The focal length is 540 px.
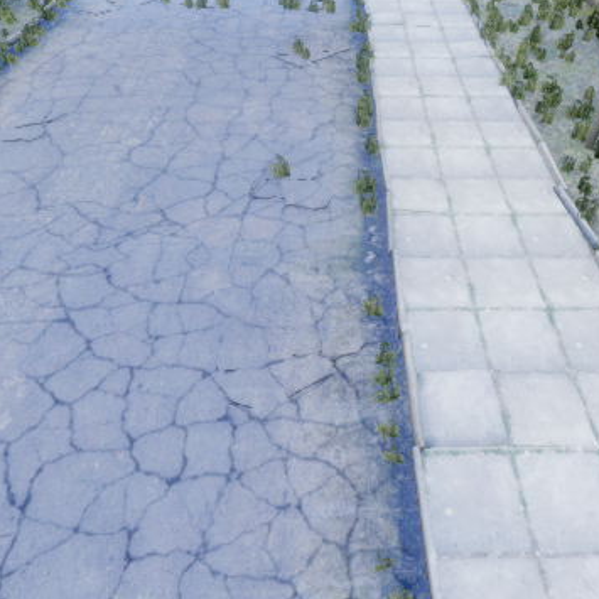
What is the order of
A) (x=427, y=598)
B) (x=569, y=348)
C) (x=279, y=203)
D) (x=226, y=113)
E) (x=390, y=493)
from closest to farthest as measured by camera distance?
(x=427, y=598) < (x=390, y=493) < (x=569, y=348) < (x=279, y=203) < (x=226, y=113)

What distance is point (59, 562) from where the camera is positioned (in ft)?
18.5

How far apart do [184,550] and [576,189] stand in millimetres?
7939

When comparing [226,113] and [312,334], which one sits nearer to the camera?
[312,334]

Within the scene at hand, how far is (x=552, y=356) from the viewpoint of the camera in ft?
22.1

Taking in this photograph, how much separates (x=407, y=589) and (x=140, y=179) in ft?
24.3

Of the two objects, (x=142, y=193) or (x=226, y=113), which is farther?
(x=226, y=113)

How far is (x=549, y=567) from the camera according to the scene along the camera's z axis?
17.3 feet

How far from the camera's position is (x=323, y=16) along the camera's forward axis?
567 inches

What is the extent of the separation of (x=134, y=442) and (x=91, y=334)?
1.72 m

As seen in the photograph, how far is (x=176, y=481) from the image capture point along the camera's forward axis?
6057 millimetres

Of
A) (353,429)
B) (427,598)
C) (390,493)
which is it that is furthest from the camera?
(353,429)

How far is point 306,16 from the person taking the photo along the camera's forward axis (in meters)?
14.4

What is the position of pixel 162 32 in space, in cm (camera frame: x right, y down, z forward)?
(-359, -709, 1381)

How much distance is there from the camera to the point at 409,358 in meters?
6.66

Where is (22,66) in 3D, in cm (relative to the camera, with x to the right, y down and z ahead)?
(-644, -552, 1264)

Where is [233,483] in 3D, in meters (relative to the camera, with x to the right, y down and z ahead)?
(-0.64, 1.84, 6.00)

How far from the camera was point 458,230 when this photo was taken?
8.32 metres

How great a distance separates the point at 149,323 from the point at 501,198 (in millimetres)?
5923

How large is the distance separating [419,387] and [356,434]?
0.96m

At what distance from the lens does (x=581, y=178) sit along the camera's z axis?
28.4 ft

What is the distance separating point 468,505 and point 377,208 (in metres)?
4.48
